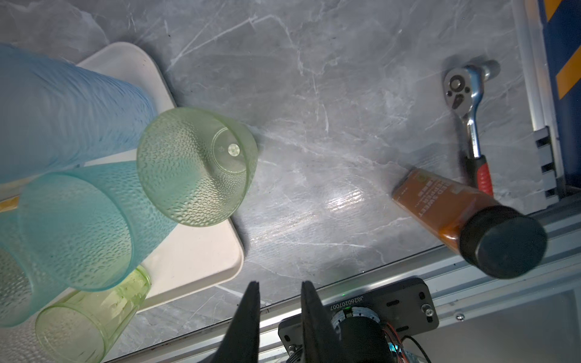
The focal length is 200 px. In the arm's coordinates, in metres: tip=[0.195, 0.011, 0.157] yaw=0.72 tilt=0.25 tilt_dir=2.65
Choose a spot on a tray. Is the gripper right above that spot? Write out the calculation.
Tray: pixel (198, 259)
Going straight down, the gripper lands at: (292, 190)
Offset right in the picture ~ -0.121 m
Offset up in the picture ~ -0.088 m
Picture right, in the arm's axes = (cos(yaw), sin(yaw)) = (cos(0.72), sin(0.72)) = (0.752, 0.659)
Picture up, in the arm's axes = (-sin(yaw), cos(yaw)) = (-0.659, 0.752)
Move = offset right * picture right + offset up * picture up = -0.121 * (0.752, 0.659) + (-0.088) * (-0.659, 0.752) = (-0.033, -0.146) m
Target = tip + move = (0.195, 0.011) + (-0.033, -0.146) = (0.162, -0.135) m
Distance to move = sqrt((-0.033)**2 + (-0.146)**2) = 0.150 m
Lined up (within 0.02 m)? 0.150 >= 0.02, so no
